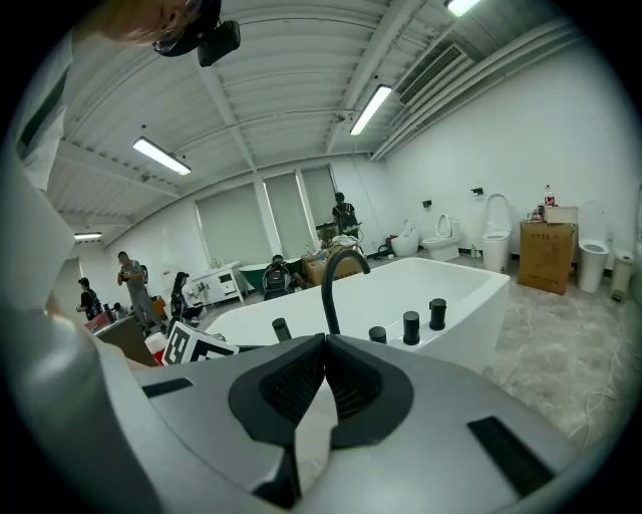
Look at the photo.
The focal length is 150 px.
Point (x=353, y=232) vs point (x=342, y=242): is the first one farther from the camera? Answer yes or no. Yes.
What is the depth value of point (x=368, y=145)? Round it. Its depth is about 4.5 meters.
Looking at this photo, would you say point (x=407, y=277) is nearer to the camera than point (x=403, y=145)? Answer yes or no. Yes.
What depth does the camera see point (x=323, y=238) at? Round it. I'd estimate 5.1 meters.
